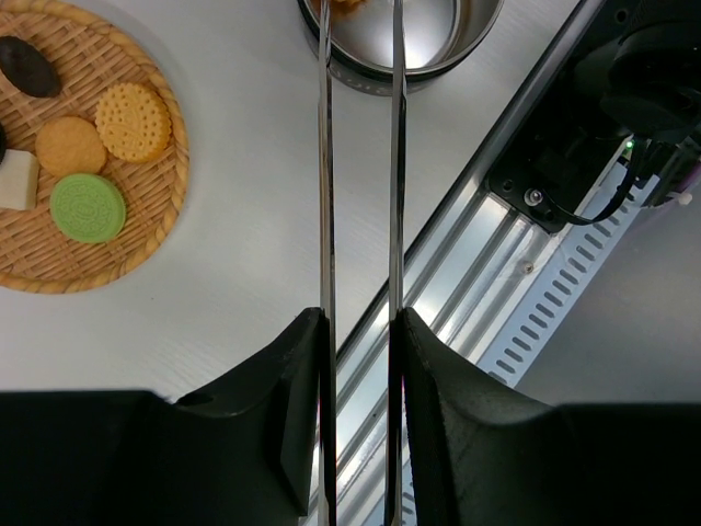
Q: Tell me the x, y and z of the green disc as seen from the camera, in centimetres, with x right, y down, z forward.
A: -16.8, -3.5, 26.6
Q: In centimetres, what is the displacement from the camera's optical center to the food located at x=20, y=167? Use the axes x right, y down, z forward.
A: -20.5, -5.9, 25.9
